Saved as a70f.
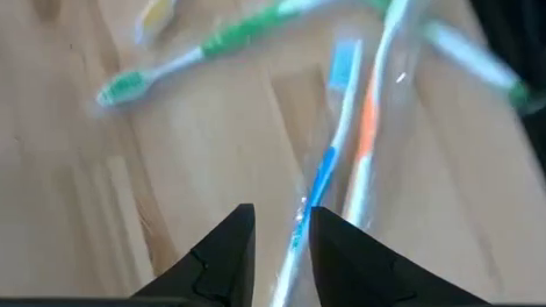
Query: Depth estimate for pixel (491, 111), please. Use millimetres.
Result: 239 millimetres
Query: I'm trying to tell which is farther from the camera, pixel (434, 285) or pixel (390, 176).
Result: Pixel (390, 176)
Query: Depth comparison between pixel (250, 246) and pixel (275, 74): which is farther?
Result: Pixel (275, 74)
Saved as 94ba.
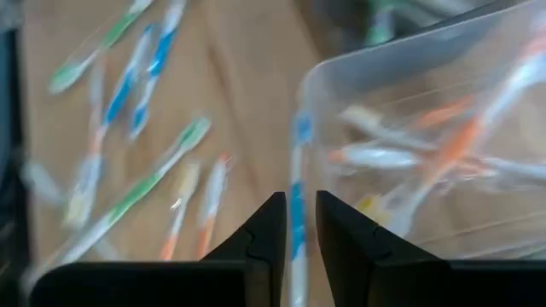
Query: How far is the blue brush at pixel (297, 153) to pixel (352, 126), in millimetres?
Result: 55 millimetres
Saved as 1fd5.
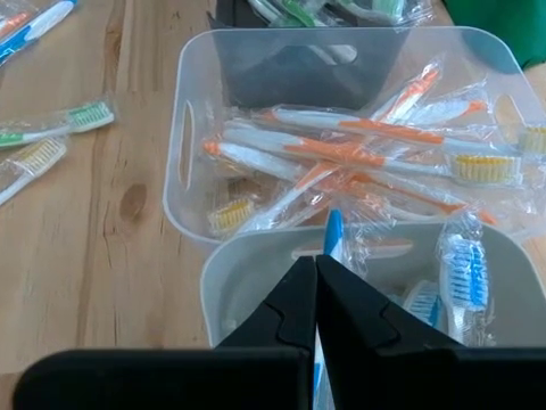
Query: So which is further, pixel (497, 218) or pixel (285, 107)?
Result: Pixel (285, 107)
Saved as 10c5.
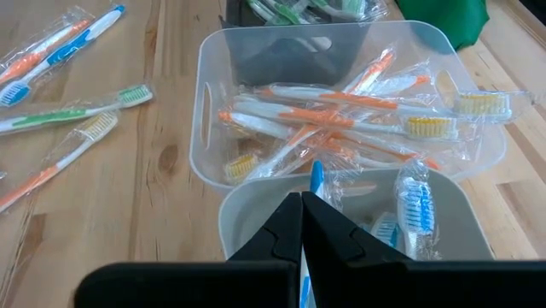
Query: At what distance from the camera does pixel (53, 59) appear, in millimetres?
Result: 309 millimetres
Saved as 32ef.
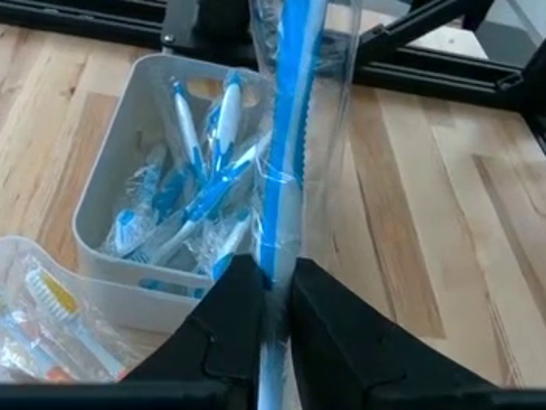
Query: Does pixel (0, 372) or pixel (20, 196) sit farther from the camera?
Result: Pixel (20, 196)
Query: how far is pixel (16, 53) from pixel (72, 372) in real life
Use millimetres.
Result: 370 millimetres
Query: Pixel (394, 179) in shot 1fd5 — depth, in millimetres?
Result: 195 millimetres
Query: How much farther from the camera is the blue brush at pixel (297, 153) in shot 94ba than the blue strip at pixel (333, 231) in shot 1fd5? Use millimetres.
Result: 103 millimetres
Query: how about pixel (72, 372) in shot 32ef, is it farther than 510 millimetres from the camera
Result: Nope
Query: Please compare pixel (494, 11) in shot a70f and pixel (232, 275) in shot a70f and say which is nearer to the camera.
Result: Pixel (232, 275) in shot a70f
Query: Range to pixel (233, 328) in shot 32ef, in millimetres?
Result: 72 millimetres
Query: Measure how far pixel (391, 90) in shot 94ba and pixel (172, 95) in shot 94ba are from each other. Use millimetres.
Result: 214 millimetres
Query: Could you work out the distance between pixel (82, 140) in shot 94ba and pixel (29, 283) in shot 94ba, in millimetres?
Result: 135 millimetres
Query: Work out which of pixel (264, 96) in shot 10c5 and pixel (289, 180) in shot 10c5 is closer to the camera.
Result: Pixel (289, 180) in shot 10c5
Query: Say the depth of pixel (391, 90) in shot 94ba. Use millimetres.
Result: 250 millimetres
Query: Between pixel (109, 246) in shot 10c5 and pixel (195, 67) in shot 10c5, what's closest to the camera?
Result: Pixel (109, 246) in shot 10c5
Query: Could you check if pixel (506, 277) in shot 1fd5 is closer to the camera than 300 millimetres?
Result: Yep
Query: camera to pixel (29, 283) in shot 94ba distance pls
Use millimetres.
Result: 242 millimetres
